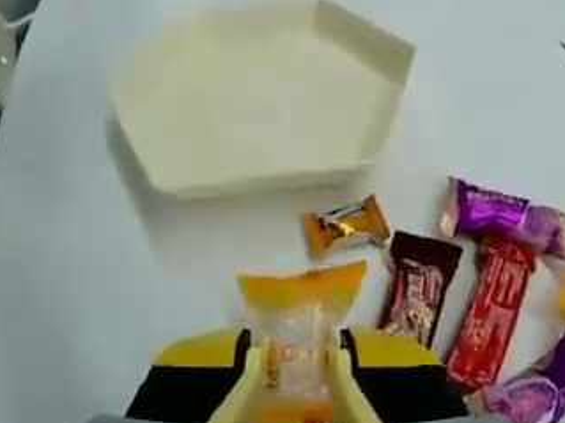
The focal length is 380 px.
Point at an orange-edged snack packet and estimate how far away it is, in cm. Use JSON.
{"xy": [358, 223], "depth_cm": 19.2}
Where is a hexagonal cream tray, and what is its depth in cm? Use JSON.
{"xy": [266, 94], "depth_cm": 26.8}
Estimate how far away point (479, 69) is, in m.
0.292
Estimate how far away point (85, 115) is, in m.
0.277
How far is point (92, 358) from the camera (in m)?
0.154
